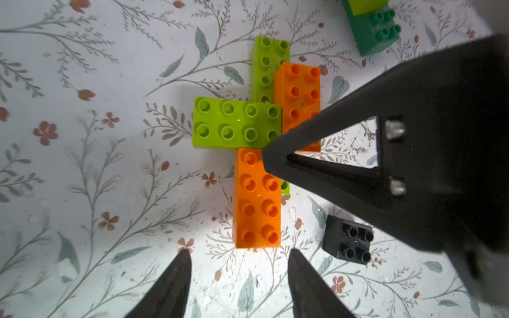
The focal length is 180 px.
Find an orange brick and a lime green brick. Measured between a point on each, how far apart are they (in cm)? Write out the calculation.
Orange brick: pixel (257, 189), depth: about 12.2 cm
Lime green brick: pixel (232, 124), depth: about 12.5 cm
Difference in the image plane: about 4.6 cm
Depth difference = 12.5 - 12.2 = 0.3 cm
Straight-line distance = sqrt(difference in the image plane^2 + depth difference^2) = sqrt(4.6^2 + 0.3^2) = 4.6 cm
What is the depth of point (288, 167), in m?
0.102
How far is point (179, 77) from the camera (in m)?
0.153
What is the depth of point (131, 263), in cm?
13.6
